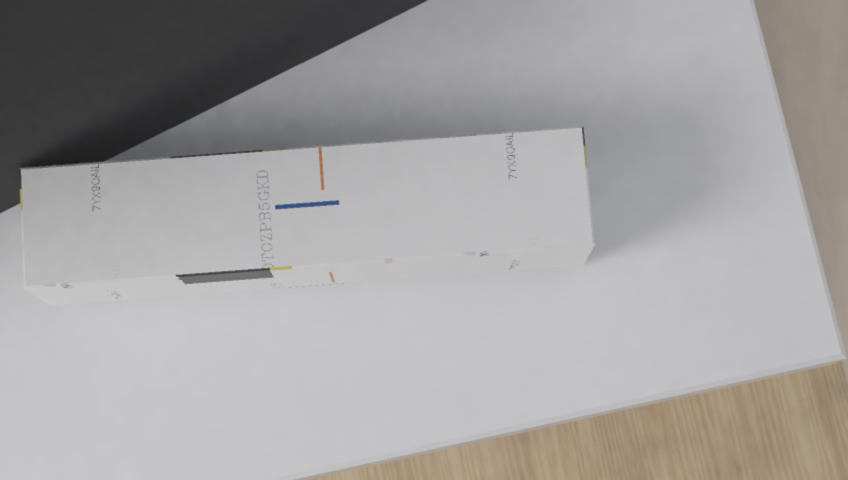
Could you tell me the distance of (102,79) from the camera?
21.68 inches

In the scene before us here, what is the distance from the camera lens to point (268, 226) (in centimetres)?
58.6

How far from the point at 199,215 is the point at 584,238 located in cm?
13.2

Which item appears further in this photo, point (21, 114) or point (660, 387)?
point (660, 387)

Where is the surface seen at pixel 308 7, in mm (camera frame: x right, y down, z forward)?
(-39, -79, 585)

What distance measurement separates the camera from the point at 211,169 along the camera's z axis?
0.590 metres

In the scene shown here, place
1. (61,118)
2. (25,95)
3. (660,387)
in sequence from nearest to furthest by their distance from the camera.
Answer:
(25,95), (61,118), (660,387)

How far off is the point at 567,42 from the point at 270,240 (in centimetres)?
14.3

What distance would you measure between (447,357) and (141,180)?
12.8 centimetres

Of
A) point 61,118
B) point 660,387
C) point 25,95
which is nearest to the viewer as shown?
point 25,95

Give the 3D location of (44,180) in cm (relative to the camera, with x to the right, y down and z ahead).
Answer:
(-13.1, -2.0, 58.9)

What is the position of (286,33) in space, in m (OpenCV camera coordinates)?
(-0.048, -0.072, 0.600)

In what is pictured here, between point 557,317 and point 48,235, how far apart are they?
18.4cm

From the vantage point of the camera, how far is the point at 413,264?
59.7cm

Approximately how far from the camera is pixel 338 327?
62.6cm

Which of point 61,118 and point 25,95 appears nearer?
point 25,95

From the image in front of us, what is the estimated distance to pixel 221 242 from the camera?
0.585m

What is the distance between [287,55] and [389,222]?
0.267 ft

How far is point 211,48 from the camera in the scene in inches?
22.64

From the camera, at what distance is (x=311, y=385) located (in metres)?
0.622

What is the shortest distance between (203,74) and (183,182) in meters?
0.039

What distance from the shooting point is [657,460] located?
1.345 m
